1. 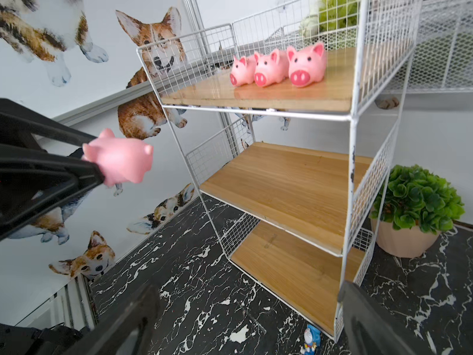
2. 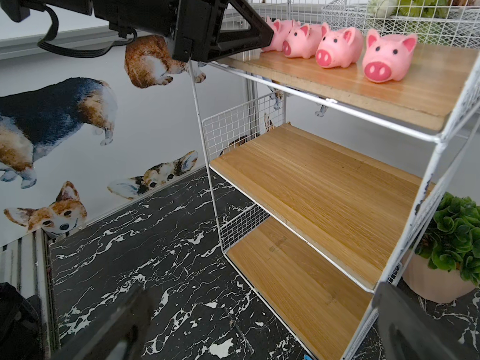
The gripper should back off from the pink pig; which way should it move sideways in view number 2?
Left
